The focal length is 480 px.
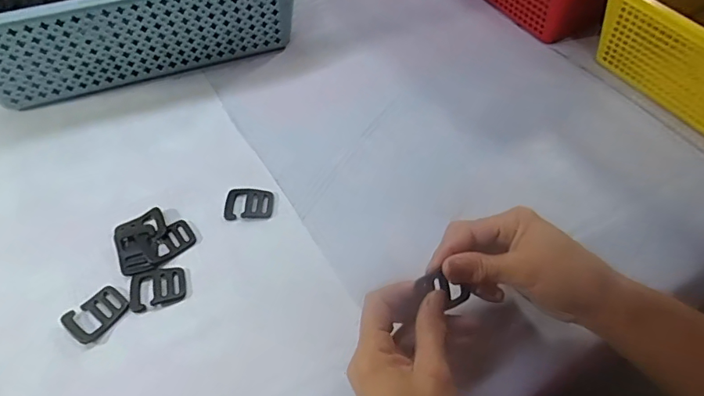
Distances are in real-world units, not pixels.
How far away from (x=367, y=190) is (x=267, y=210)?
0.095 m

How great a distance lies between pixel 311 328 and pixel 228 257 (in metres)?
0.099

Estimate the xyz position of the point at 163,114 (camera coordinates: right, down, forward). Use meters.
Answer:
(-0.203, -0.090, 0.514)

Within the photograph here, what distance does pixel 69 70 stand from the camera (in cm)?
49.0

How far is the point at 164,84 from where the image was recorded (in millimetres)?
539

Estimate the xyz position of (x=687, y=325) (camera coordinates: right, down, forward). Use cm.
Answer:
(21.3, 8.1, 30.3)

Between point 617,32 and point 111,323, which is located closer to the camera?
point 111,323

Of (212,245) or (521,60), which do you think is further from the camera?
(521,60)

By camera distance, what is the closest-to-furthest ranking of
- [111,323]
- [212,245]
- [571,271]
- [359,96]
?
[571,271] < [111,323] < [212,245] < [359,96]

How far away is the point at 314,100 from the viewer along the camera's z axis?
51.7 cm

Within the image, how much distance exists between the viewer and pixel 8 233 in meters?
0.422

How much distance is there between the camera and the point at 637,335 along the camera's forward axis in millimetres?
303

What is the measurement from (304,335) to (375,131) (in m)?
0.222

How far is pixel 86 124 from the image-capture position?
505 mm

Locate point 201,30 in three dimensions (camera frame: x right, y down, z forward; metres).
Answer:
(-0.160, -0.178, 0.507)

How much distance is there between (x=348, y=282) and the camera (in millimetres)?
390

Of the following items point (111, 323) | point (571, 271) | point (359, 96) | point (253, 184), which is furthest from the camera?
point (359, 96)

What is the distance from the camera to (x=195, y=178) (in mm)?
461

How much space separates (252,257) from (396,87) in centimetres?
24.3

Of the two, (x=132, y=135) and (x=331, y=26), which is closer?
(x=132, y=135)

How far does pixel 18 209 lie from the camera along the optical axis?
0.437 meters

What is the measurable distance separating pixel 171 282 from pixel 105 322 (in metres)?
0.055

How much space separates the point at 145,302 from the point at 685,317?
15.15 inches
